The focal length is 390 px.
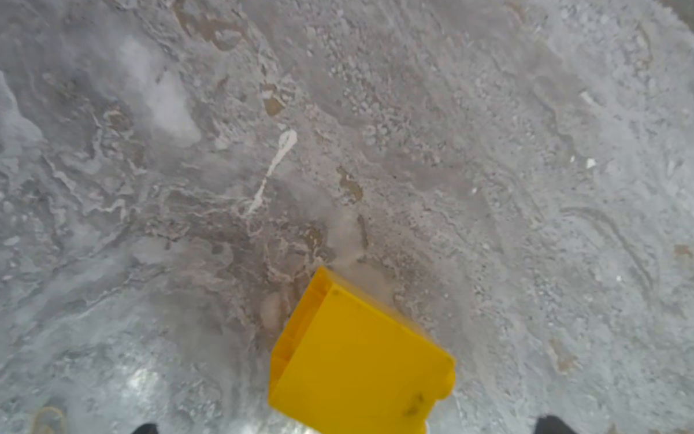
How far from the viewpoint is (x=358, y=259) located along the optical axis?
0.419 feet

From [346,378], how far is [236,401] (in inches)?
1.85

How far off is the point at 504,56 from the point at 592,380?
0.378 ft

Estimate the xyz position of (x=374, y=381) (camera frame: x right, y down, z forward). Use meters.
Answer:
(0.007, 0.039, 0.098)

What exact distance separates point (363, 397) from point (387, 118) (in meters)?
0.079

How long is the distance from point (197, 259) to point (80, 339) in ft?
0.130

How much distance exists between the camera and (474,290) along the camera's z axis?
0.443 feet

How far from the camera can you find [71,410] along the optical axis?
0.377 feet

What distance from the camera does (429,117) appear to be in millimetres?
130

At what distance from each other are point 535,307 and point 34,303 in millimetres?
160

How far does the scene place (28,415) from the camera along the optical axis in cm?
11.3

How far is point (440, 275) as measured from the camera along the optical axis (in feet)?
0.435

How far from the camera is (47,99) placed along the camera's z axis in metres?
0.111

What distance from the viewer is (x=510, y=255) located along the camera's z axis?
137 mm

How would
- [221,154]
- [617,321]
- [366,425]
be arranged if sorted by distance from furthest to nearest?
[617,321] → [221,154] → [366,425]

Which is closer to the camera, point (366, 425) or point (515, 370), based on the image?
point (366, 425)

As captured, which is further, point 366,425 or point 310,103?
point 310,103

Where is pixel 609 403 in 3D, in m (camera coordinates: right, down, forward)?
(0.099, 0.066, 0.146)

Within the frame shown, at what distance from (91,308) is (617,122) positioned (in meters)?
0.186

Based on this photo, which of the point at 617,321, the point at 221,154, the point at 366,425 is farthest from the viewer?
the point at 617,321

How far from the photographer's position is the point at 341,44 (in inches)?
4.89

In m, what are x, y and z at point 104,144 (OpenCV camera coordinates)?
(-0.071, -0.020, 0.114)

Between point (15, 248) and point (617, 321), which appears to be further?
point (617, 321)
